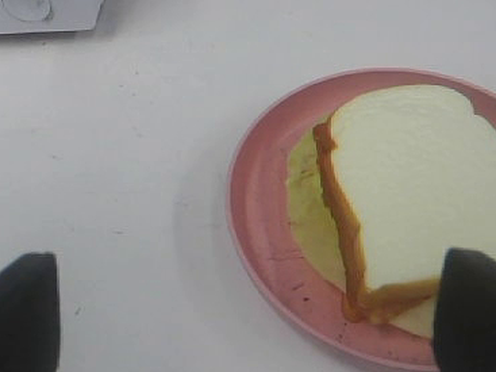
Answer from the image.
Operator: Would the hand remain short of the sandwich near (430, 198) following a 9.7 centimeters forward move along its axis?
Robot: yes
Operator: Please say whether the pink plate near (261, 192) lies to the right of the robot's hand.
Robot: yes
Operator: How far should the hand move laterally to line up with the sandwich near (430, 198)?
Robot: 10.4 centimeters right
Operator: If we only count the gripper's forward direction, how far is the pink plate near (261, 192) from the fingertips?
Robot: ~28.1 centimeters
